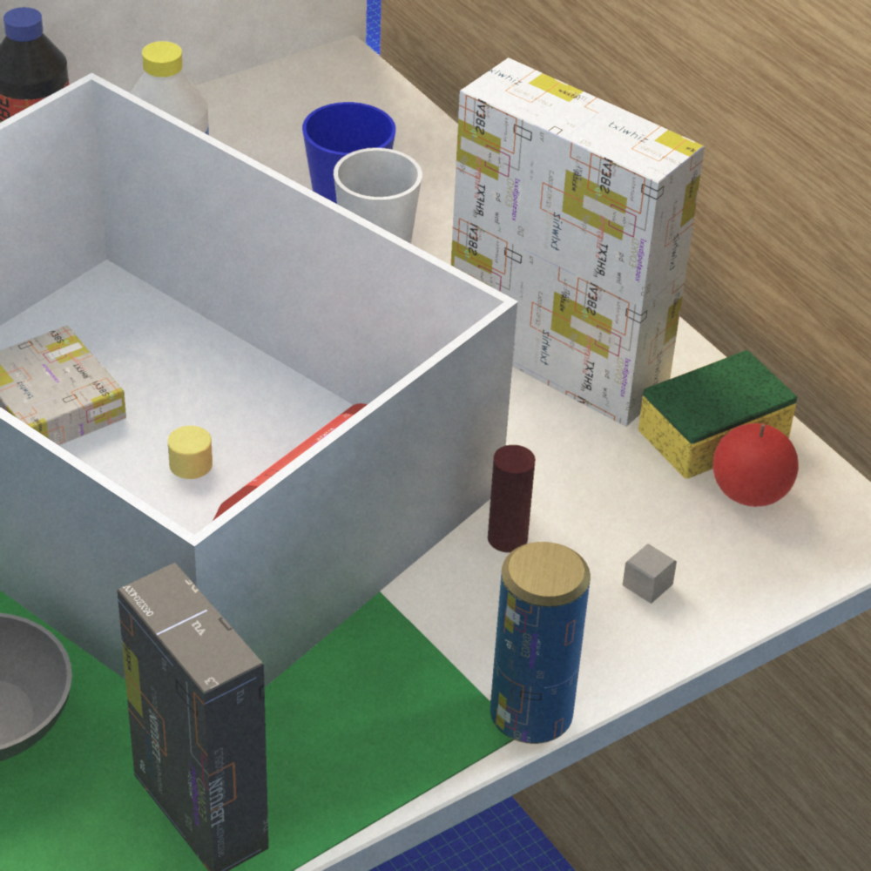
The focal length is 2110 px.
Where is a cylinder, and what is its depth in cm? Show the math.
Position in the image: (510, 497)
Endpoints: (490, 496), (531, 500)
Size in the image = sqrt((531 - 490)**2 + (500 - 496)**2) = 41 px
Actual size ~ 2.8 cm
Depth = focal length * actual size / size in the image = 2110 * 2.8 / 41 = 144.1 cm
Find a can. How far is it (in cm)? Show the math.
Position in the image: (538, 641)
Endpoints: (495, 639), (581, 646)
Size in the image = sqrt((581 - 495)**2 + (646 - 639)**2) = 86 px
Actual size ~ 5.2 cm
Depth = focal length * actual size / size in the image = 2110 * 5.2 / 86 = 127.6 cm
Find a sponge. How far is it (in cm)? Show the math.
Position in the image: (712, 409)
Endpoints: (649, 440), (784, 385)
Size in the image = sqrt((784 - 649)**2 + (440 - 385)**2) = 146 px
Actual size ~ 10.6 cm
Depth = focal length * actual size / size in the image = 2110 * 10.6 / 146 = 153.2 cm
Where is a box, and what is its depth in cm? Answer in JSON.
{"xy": [58, 387], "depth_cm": 151.0}
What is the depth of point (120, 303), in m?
1.626
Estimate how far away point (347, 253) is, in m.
1.461
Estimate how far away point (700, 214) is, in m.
1.646
